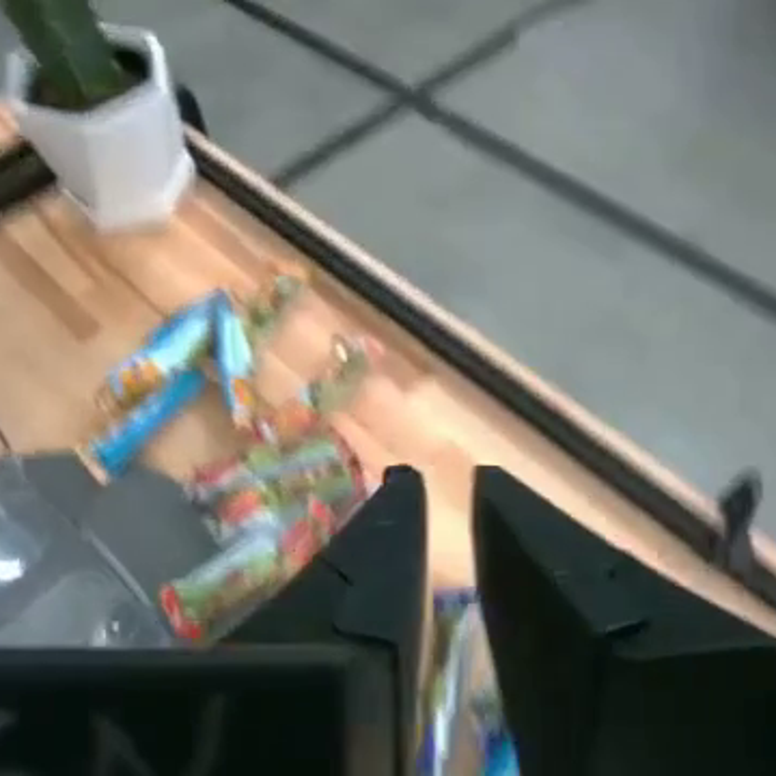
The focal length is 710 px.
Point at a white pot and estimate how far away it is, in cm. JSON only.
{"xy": [113, 149], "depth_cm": 61.6}
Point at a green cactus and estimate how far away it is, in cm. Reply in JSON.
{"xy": [80, 74], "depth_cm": 59.1}
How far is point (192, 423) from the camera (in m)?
0.576
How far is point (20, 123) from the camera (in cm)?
60.7
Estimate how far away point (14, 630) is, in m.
0.485
